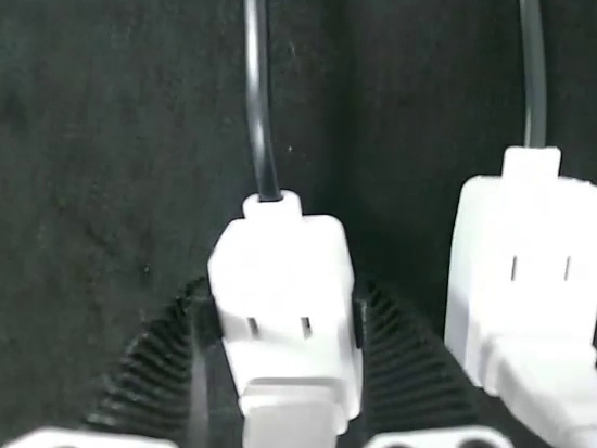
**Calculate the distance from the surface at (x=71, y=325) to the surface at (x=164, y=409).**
62 millimetres

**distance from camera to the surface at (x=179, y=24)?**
112 millimetres

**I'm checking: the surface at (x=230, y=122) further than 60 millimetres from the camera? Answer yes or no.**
yes

